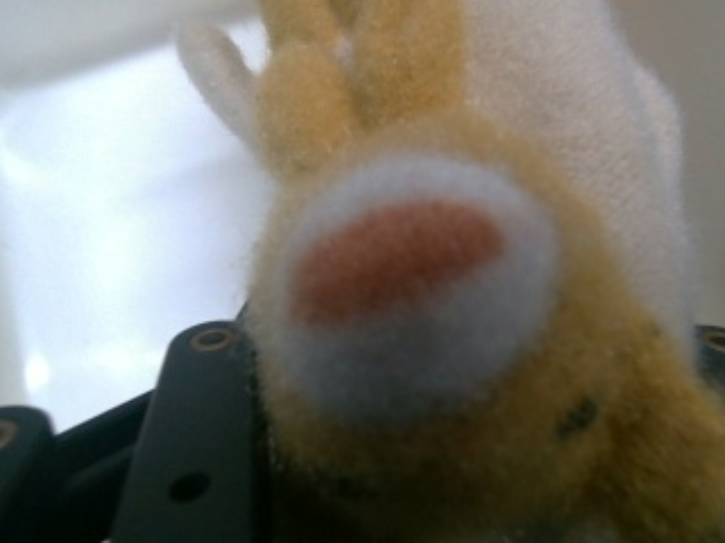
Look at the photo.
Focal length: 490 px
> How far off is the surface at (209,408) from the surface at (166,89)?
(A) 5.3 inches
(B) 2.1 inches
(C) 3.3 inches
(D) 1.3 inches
A
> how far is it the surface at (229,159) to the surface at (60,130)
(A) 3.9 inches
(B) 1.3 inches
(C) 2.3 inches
C
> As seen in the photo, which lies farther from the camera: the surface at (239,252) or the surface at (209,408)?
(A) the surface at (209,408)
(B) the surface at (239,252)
B
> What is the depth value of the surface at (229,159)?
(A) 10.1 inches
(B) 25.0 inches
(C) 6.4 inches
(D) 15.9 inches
C
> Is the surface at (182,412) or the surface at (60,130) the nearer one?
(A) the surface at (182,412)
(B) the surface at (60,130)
A
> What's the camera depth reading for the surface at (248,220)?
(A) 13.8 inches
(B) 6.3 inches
B
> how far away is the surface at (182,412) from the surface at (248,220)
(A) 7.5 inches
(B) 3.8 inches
B
